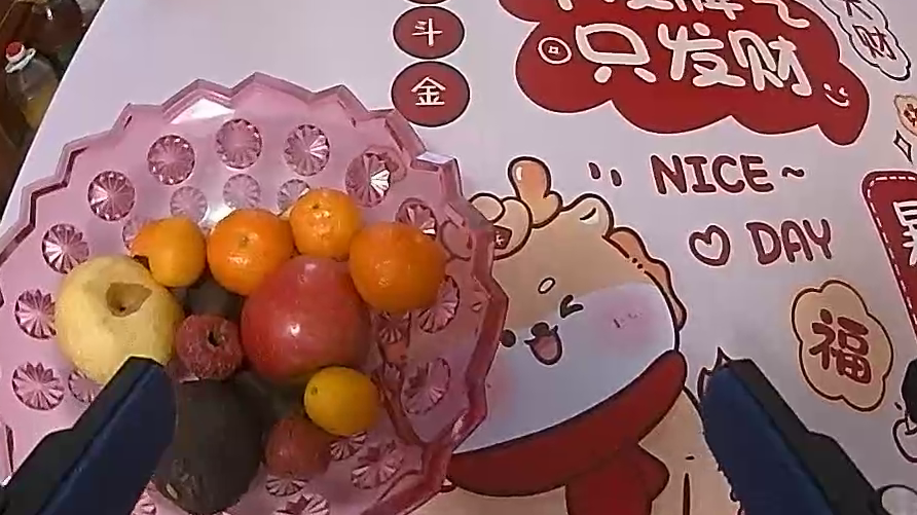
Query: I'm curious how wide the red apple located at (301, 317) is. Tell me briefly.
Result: Around 59 millimetres across.
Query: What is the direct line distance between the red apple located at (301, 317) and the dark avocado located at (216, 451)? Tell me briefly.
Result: Around 74 millimetres.
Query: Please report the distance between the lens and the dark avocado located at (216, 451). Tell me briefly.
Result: Roughly 228 millimetres.
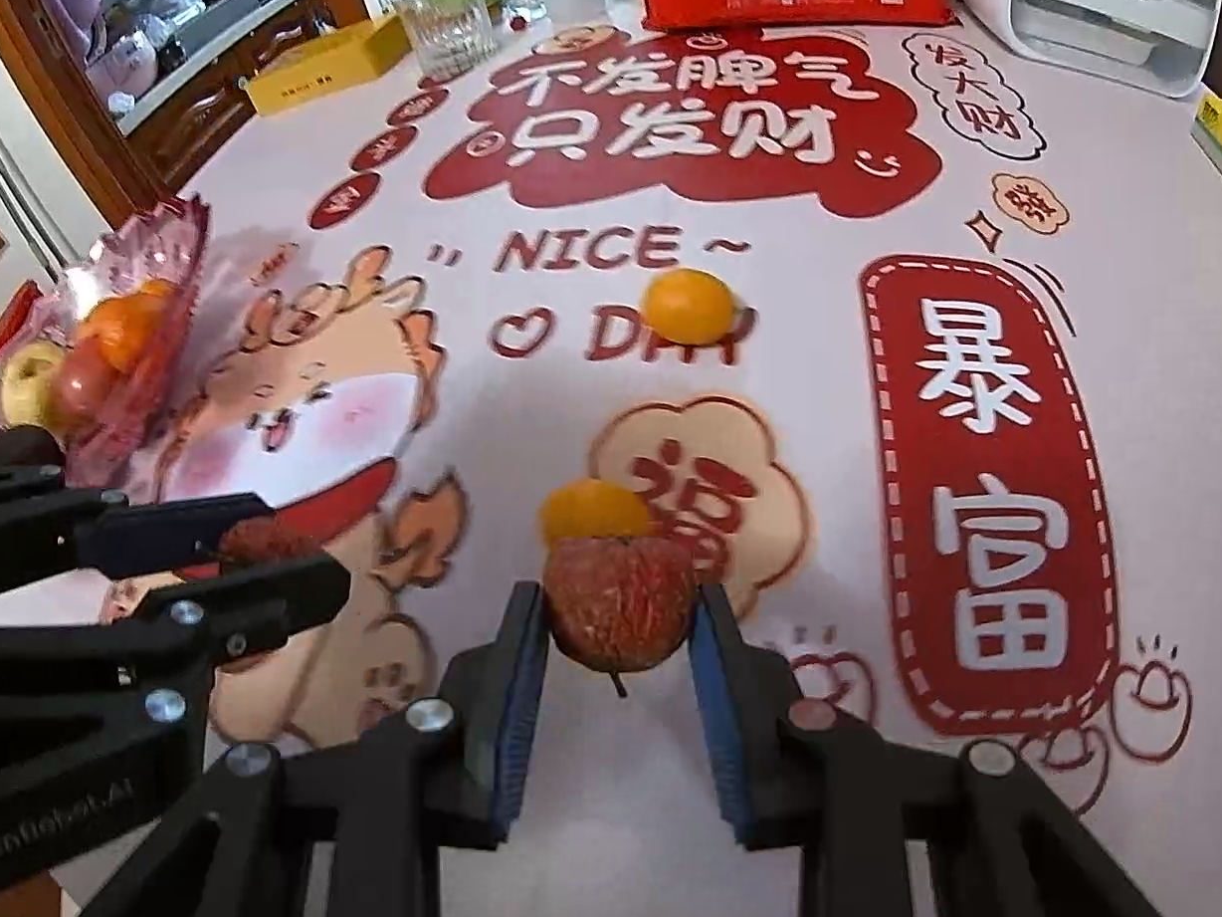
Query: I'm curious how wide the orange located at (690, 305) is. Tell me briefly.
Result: Around 36 millimetres across.
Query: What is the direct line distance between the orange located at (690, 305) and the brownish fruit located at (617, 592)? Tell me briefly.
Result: Around 145 millimetres.
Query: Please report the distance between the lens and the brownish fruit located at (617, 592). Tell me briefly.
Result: Roughly 111 millimetres.
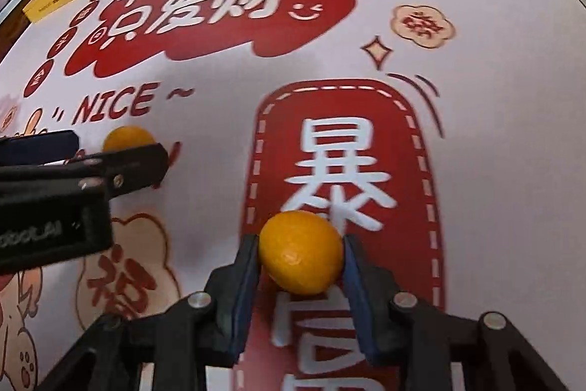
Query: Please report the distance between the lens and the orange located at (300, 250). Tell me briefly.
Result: Roughly 104 millimetres.
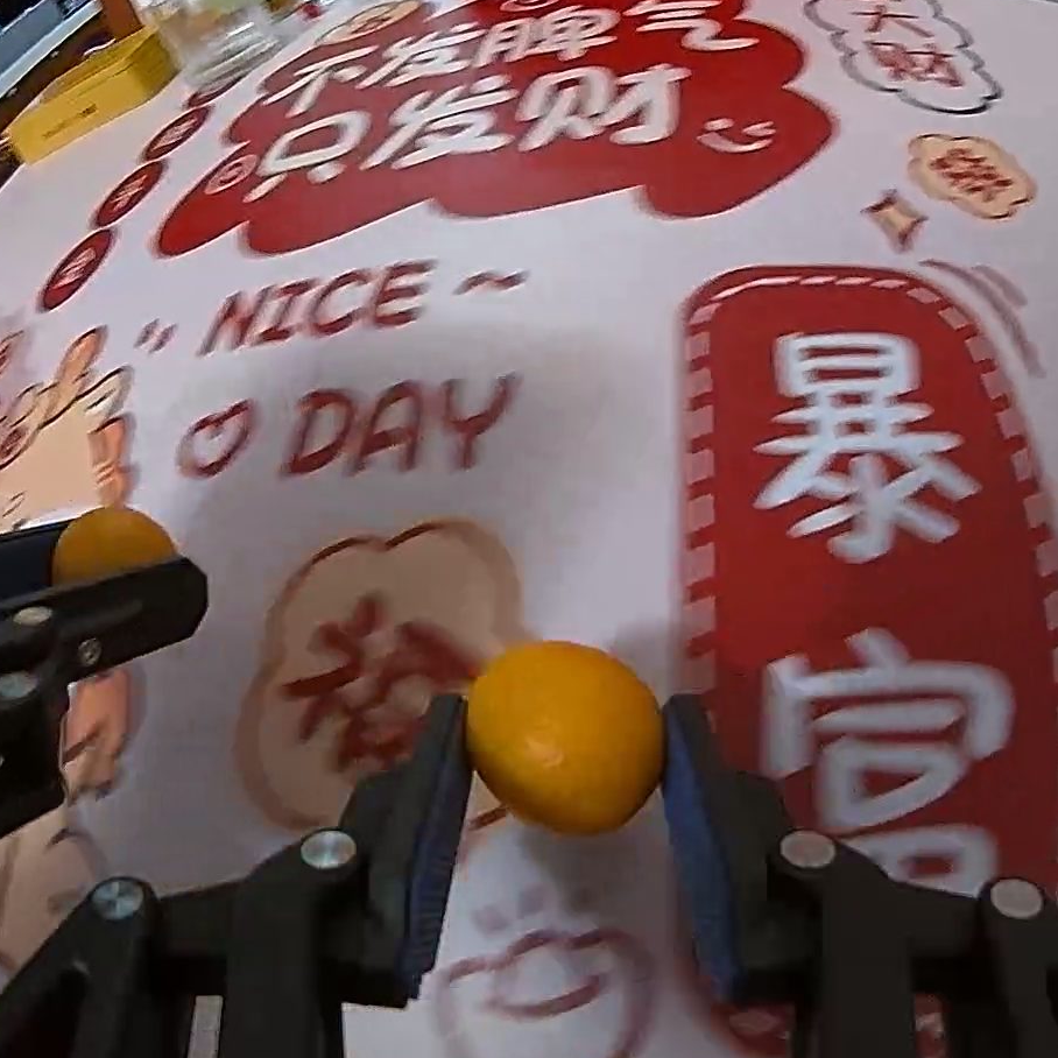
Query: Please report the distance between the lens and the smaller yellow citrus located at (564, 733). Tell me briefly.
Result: Roughly 105 millimetres.
